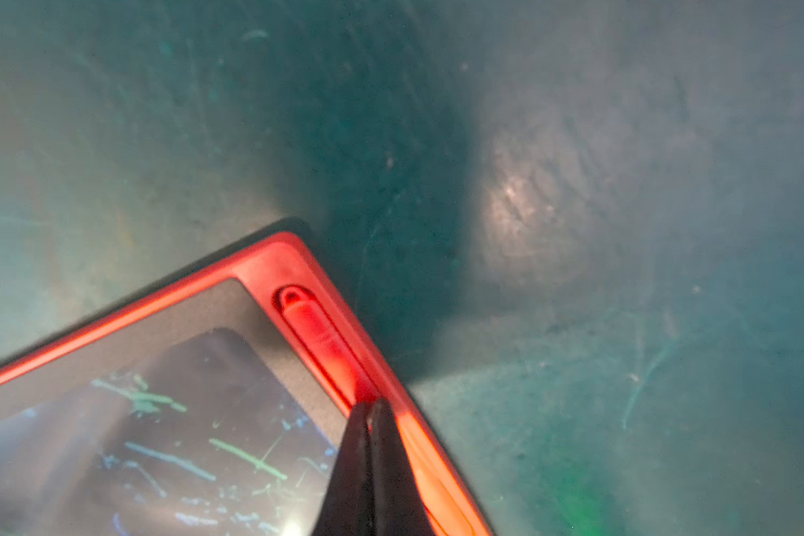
If I'm the end effector, what's the offset to the tablet from my fingertips? Reply in plain English.
It needs 6.4 cm to the left, 1.4 cm down and 0.5 cm forward.
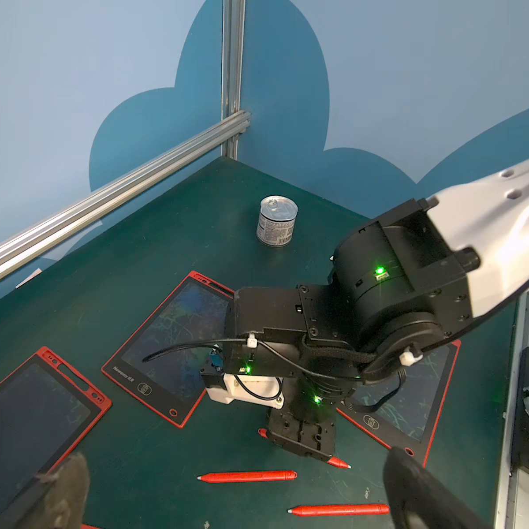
If I'm the end effector, what's the offset to the stylus at (x=271, y=474) from my fingertips? Reply in plain English.
It needs 4.3 cm to the right, 25.1 cm down and 15.6 cm forward.
